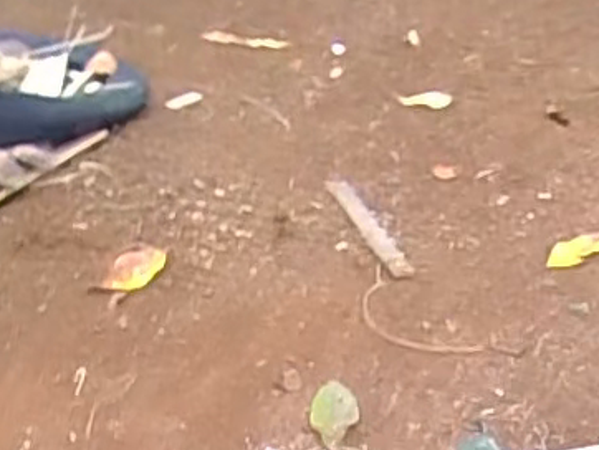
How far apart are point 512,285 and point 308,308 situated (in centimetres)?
24.1

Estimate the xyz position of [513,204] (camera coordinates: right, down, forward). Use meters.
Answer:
(0.276, -0.026, 1.214)

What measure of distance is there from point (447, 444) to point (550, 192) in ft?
1.668

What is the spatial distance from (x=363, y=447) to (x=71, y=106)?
0.567m

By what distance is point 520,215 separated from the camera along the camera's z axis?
3.906 feet

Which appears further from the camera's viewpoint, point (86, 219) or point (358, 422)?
point (86, 219)

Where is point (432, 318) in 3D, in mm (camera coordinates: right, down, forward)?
(141, 99, 988)

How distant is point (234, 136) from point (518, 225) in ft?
1.444

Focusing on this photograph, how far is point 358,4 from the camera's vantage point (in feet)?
6.879

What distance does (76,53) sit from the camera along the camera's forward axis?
1.531 meters

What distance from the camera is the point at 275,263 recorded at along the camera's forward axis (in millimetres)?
1052

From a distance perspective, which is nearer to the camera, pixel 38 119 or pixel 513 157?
pixel 38 119

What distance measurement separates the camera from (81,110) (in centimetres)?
115.5

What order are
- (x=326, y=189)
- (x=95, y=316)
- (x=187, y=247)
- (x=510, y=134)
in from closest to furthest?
1. (x=95, y=316)
2. (x=187, y=247)
3. (x=326, y=189)
4. (x=510, y=134)

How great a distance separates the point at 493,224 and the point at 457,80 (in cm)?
50.4

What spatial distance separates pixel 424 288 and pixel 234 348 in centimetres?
23.5

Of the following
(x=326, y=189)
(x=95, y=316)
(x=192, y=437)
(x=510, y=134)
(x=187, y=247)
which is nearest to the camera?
(x=192, y=437)

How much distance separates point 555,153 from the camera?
133.7 cm

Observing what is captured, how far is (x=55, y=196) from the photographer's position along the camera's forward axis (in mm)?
1102

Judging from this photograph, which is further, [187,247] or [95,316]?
[187,247]

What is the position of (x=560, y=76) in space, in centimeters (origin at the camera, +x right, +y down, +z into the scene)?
(44.6, -25.2, 163.3)

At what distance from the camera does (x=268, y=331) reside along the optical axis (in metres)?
0.951

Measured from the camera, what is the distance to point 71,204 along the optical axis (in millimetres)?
1085
